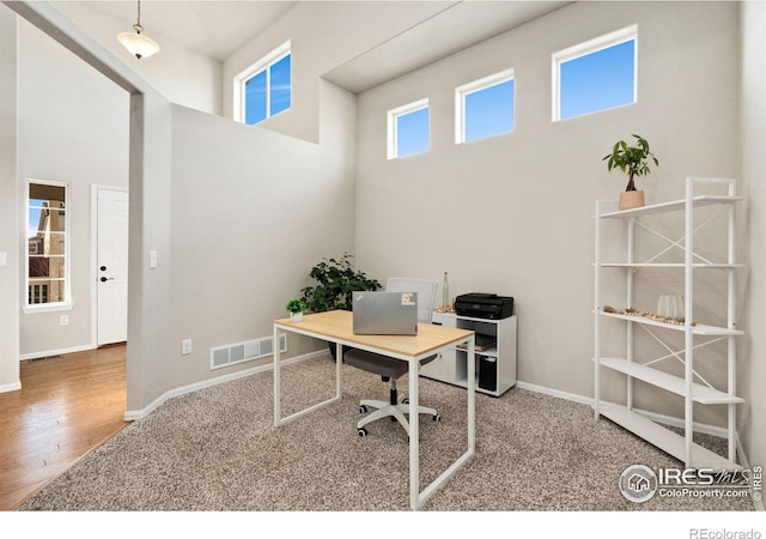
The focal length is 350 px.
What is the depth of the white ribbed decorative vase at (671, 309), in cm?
228.3
